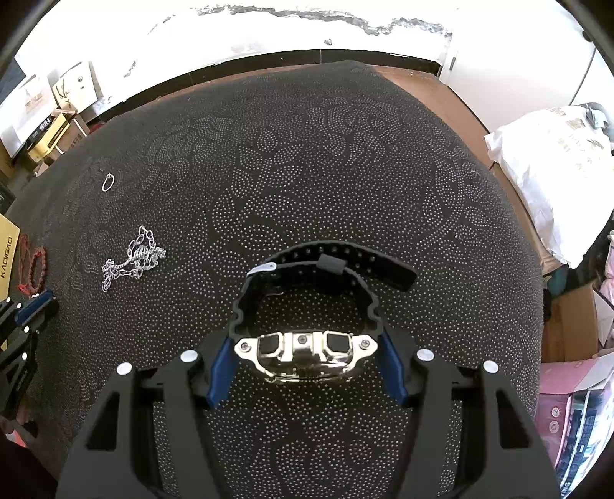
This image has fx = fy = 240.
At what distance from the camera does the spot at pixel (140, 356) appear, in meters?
0.112 m.
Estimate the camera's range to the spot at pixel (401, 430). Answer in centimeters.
9.6 cm.
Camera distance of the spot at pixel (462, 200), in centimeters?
15.1 cm.
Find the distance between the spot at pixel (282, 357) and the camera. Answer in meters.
0.075 m.
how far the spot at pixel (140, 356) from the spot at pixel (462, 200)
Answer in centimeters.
25.6 cm.
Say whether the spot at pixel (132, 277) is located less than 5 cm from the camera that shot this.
No.
